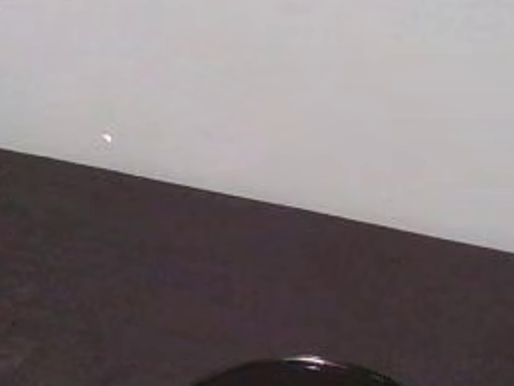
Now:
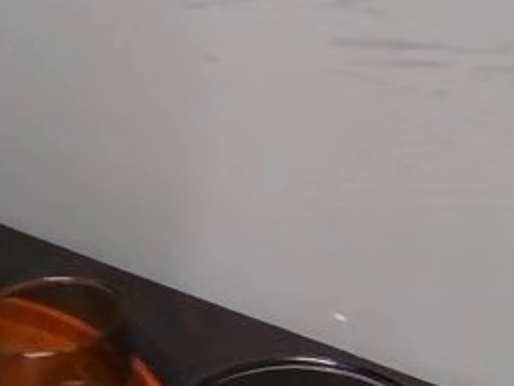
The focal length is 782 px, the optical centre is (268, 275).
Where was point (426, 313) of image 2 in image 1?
[184, 115]
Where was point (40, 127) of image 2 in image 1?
out of view
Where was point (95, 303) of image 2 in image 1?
out of view
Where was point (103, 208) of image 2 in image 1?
out of view
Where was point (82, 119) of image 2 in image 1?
out of view
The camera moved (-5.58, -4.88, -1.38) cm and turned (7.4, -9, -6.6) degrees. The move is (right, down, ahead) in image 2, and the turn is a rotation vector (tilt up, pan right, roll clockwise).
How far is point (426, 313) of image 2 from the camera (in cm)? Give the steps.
Match in image 1: (184, 115)
Lens distortion: small
Without the rotation = (184, 115) rotated by (-7.4, 9, 6.6) degrees = (320, 217)
Shift in x = 320 - 426 = -106 px
Pixels from centre = 320 - 268 = 52 px
Depth = (focal length * move right - pixels from centre * move ahead) / shift = (782 * (-5.58) - 52 * (-1.38)) / (-106) = (-4363.56 - (-71.76)) / (-106) = -4291.8 / (-106) = 40.5 cm
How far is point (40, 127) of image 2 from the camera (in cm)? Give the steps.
Match in image 1: out of view, so can't triangulate
Estimated depth: about 54.1 cm
